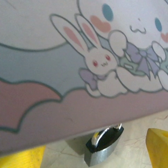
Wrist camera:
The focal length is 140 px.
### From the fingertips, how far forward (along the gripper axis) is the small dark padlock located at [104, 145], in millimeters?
It's 5 millimeters.

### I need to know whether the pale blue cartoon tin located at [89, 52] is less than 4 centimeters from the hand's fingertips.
No

